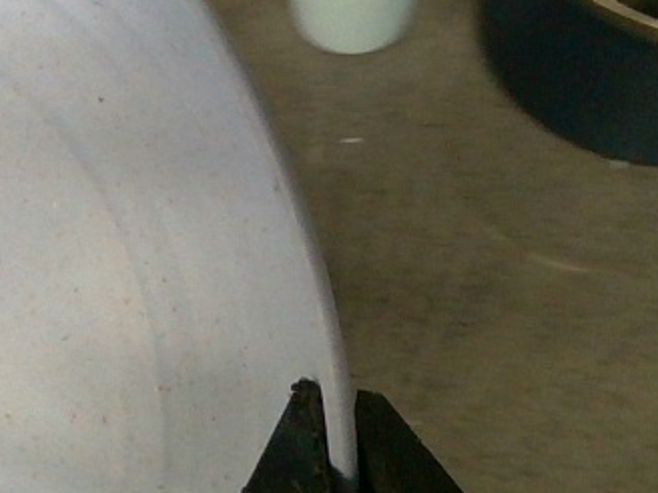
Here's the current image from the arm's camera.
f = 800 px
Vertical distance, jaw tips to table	21.3 centimetres
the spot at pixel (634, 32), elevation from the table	8.1 centimetres
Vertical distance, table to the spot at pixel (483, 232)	0.0 centimetres
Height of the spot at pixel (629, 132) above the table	2.3 centimetres
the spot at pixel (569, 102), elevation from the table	2.5 centimetres
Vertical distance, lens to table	31.3 centimetres
